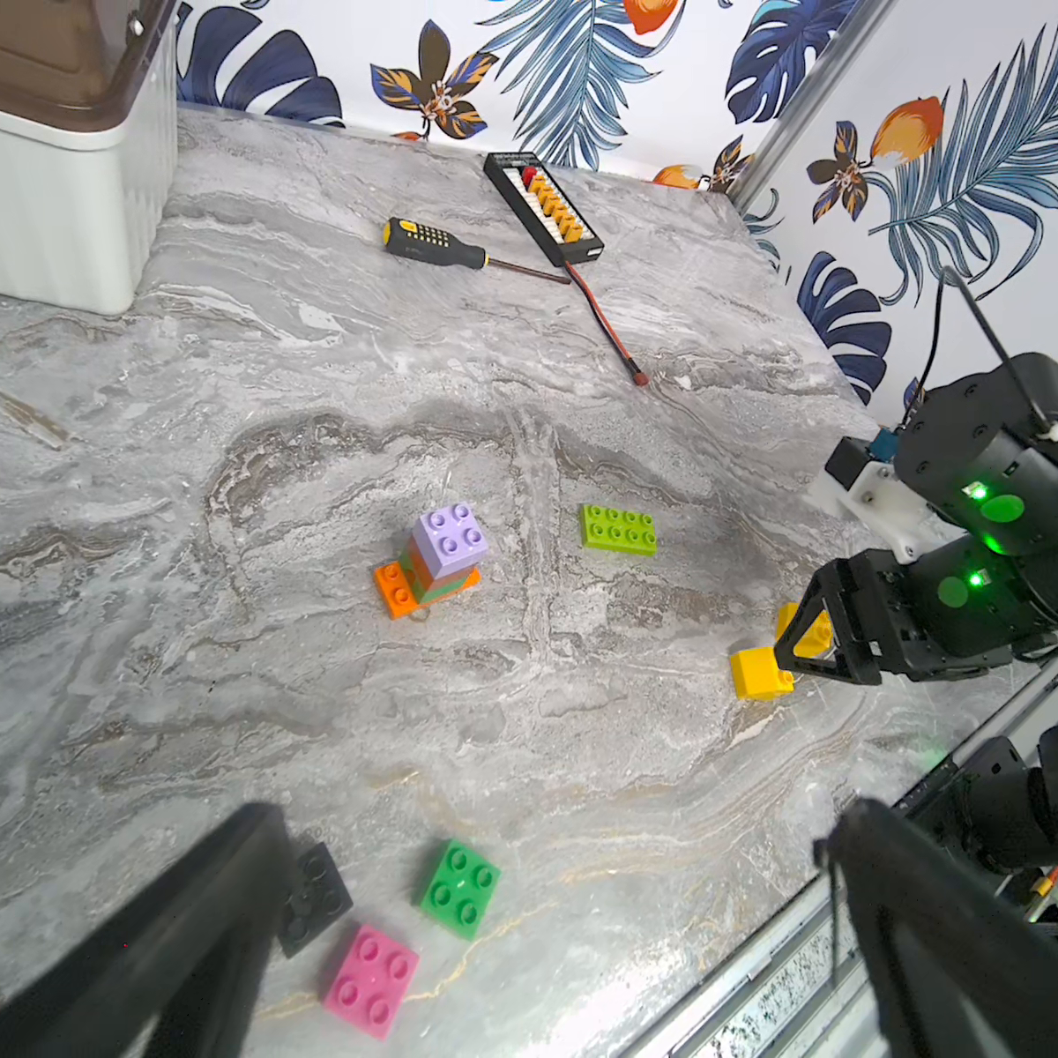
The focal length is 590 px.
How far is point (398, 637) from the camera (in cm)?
36.8
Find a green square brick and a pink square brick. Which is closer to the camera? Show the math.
Green square brick: pixel (465, 879), depth ~ 30.6 cm
Pink square brick: pixel (370, 986), depth ~ 27.2 cm
Comparison: 27.2 < 30.6
Closer: pink square brick
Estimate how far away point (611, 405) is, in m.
0.553
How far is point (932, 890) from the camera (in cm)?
7.5
